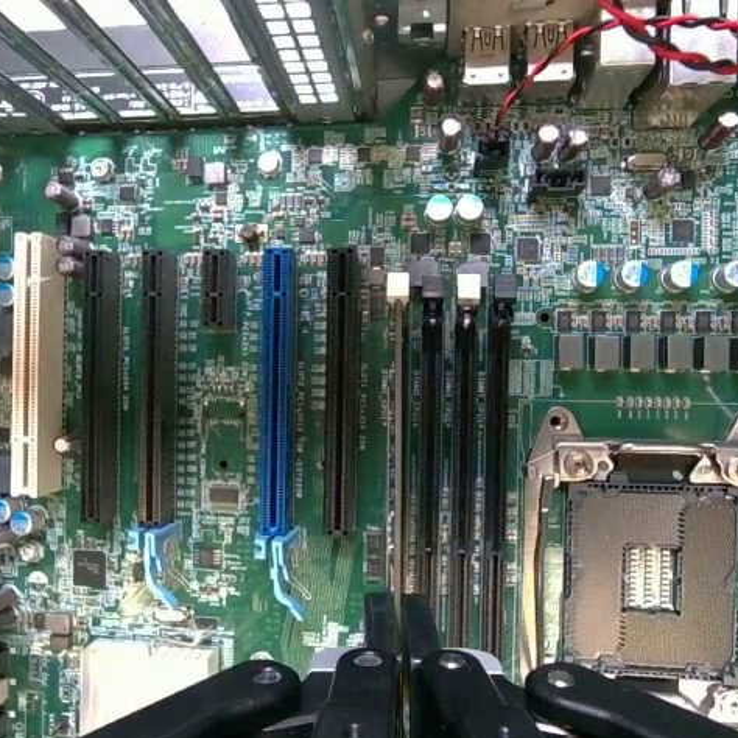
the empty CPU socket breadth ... 4.8 centimetres.
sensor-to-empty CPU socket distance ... 18.6 centimetres.
